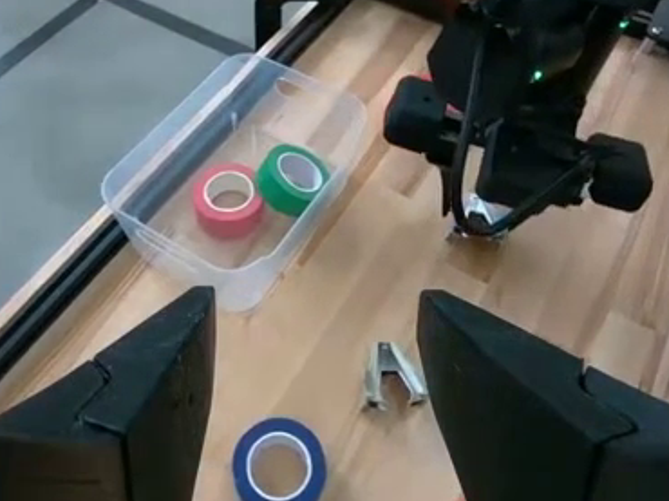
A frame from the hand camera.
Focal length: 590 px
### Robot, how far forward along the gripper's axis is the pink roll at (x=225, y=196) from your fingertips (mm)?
Approximately 393 millimetres.

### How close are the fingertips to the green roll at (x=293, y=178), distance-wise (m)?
Approximately 0.397 metres.

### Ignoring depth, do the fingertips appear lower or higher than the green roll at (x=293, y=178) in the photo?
Lower.

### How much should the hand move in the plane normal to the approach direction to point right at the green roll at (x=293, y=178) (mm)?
Right 12 millimetres, then down 79 millimetres.

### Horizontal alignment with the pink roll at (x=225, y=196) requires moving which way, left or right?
Left.

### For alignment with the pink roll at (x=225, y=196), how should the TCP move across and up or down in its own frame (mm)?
Left 47 millimetres, then down 97 millimetres.

